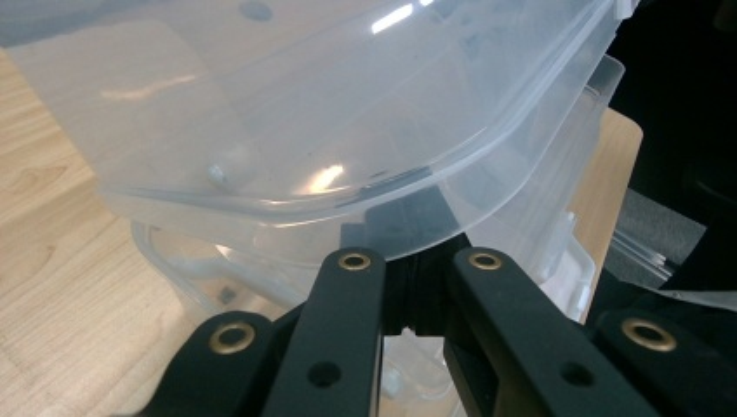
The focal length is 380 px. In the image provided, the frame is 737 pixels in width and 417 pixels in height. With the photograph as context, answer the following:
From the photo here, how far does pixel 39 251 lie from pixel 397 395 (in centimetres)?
27.0

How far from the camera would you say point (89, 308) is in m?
0.248

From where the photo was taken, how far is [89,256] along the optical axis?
0.269 metres

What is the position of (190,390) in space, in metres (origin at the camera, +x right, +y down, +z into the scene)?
(-0.024, 0.024, 0.050)

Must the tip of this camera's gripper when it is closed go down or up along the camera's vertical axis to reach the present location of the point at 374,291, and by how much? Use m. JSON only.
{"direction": "down", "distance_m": 0.020}

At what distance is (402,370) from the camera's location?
0.861 feet

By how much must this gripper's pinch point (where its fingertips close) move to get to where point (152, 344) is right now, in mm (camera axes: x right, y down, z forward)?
(-145, 93, 135)

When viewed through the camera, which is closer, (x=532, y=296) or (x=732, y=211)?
(x=532, y=296)

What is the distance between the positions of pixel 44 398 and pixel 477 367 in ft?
0.867

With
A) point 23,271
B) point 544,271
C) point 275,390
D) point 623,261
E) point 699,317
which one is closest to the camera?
point 275,390

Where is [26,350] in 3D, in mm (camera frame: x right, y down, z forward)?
(-208, 86, 228)

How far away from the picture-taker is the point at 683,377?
1.99 inches

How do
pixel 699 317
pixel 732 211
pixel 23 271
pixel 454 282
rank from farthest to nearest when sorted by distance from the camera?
pixel 732 211 > pixel 699 317 > pixel 23 271 > pixel 454 282

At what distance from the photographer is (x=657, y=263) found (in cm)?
124.1

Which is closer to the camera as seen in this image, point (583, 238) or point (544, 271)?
point (544, 271)

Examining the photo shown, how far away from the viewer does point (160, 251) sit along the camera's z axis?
0.917 ft

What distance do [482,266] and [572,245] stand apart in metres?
0.222

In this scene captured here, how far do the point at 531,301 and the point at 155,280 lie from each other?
27.4 cm

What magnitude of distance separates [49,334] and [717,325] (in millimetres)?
491

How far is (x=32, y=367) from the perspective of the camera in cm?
22.4

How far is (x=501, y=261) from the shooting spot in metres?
0.076

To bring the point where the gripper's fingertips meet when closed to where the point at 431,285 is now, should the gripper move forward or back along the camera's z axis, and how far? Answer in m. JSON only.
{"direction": "back", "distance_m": 0.021}

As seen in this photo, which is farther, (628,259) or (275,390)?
(628,259)

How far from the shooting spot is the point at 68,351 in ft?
0.760

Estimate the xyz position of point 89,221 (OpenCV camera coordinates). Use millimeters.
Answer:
(-212, 10, 284)

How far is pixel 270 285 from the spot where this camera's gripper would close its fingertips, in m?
0.191

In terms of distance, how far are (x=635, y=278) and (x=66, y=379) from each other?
143.6 centimetres
